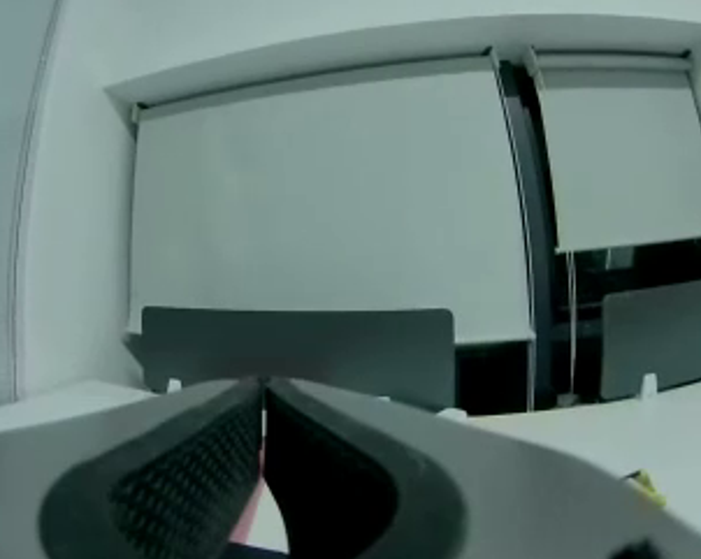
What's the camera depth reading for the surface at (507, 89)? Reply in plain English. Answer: Roughly 1000 millimetres.
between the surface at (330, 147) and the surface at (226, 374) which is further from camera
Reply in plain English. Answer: The surface at (330, 147) lies farther out.
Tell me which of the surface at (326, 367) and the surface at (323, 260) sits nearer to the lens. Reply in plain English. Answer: The surface at (326, 367) is closer to the camera.
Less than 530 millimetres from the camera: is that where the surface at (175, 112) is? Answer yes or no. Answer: no
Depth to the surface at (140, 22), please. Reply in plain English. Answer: Roughly 897 millimetres.
